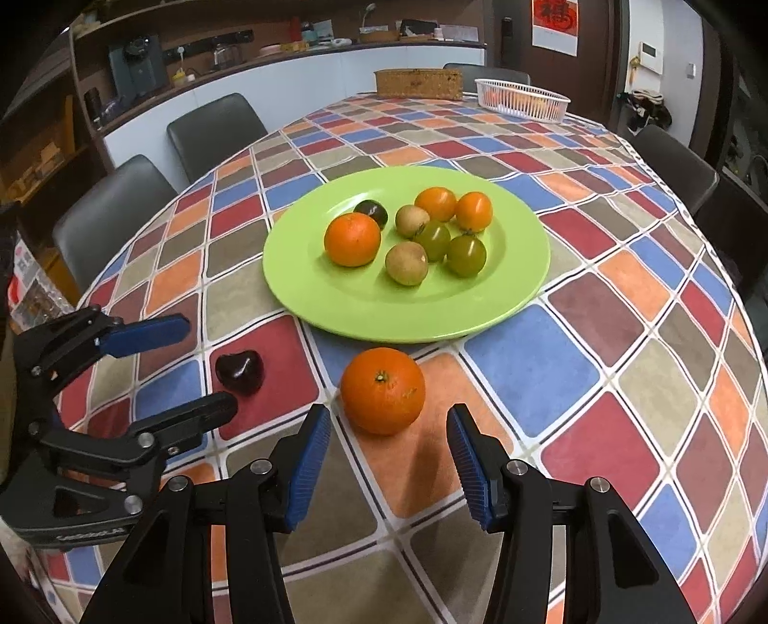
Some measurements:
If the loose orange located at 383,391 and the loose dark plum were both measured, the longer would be the loose orange.
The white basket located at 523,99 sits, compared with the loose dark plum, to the right in the photo.
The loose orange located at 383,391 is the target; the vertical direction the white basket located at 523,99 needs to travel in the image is down.
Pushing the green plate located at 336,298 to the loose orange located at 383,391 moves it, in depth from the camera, closer
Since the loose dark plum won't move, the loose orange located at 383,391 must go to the left in the image to meet it.
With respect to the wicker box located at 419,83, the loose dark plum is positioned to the left in the frame.
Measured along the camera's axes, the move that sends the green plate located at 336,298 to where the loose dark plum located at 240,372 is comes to 0.05 meters left, 0.04 meters down and 0.03 meters back.
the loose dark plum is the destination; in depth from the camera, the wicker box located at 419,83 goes closer
